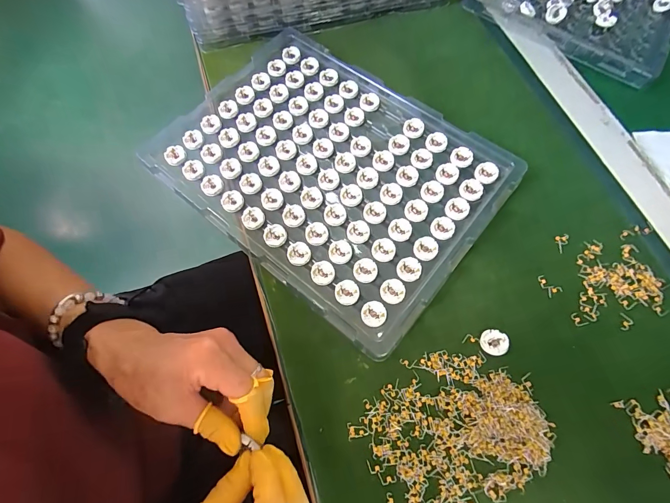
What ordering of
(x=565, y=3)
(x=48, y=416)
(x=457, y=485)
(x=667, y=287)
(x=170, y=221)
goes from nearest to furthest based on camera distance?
(x=48, y=416), (x=457, y=485), (x=667, y=287), (x=565, y=3), (x=170, y=221)

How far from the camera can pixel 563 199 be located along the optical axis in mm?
361

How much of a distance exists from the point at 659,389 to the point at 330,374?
28.2 cm

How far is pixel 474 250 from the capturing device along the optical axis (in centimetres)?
34.7

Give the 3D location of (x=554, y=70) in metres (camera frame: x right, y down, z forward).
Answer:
(0.272, -0.224, 0.426)

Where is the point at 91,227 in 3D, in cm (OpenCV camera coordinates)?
(-102.5, -10.1, 144.9)

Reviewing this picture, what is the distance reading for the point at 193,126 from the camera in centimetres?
40.6

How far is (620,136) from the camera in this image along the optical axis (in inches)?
15.41

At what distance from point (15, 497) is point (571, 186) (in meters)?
0.521

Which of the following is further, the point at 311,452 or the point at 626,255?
the point at 626,255

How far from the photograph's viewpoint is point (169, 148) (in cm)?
39.2

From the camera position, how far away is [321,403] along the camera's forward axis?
30.1cm

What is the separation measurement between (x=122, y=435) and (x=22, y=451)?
0.072 m

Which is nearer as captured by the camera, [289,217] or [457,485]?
[457,485]

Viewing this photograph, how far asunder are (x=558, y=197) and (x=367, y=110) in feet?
0.753

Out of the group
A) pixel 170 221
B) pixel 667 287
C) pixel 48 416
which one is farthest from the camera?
pixel 170 221

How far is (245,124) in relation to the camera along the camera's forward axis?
1.327ft

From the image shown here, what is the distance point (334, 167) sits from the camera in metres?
0.378

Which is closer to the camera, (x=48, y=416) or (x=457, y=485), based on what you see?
(x=48, y=416)

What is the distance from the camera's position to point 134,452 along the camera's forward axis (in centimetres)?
28.7

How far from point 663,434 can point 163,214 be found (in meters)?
1.567

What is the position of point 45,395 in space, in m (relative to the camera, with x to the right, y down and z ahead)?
(-0.207, 0.103, 0.246)

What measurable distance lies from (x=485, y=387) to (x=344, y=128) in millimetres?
301
